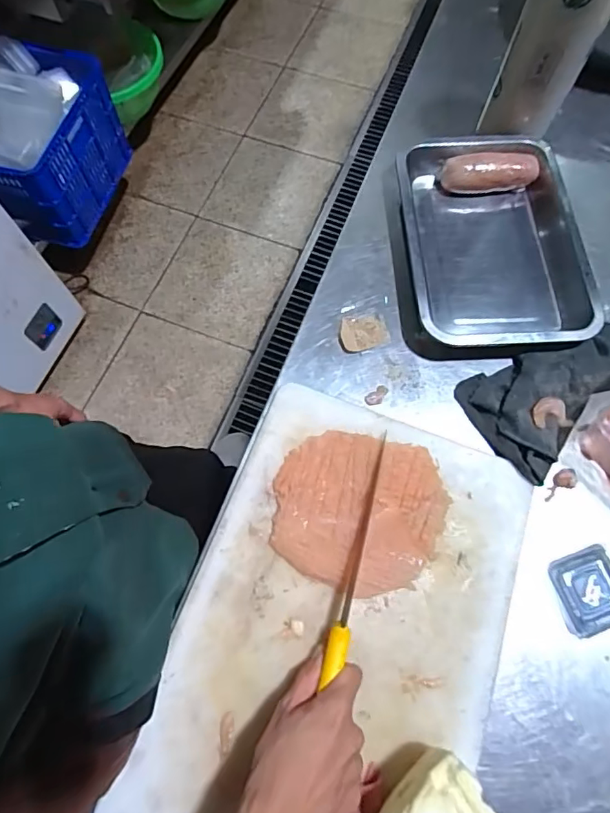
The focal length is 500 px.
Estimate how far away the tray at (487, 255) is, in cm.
64.2
